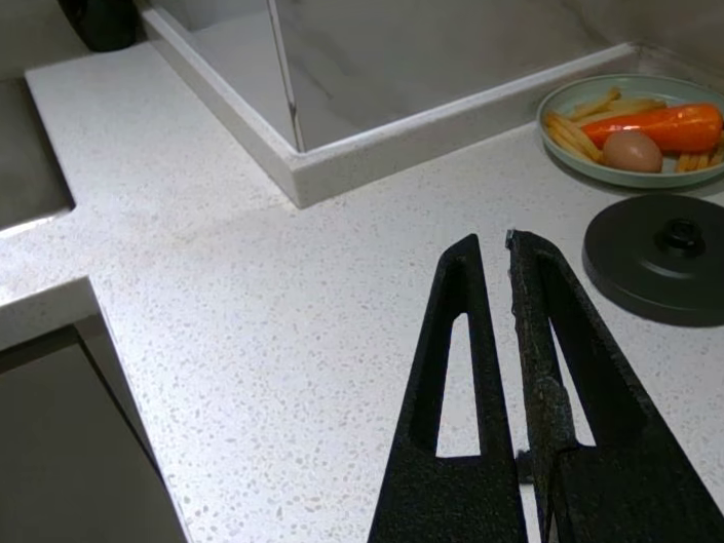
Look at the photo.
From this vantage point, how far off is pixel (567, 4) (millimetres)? That's 639 mm.
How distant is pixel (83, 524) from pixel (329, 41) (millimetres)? Approximately 557 mm.
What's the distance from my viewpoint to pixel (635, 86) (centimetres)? It's about 67.6 cm away.
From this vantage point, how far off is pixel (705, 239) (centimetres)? About 47.7 cm from the camera.
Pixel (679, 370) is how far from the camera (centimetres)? 40.7 cm from the camera.
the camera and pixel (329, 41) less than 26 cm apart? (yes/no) no
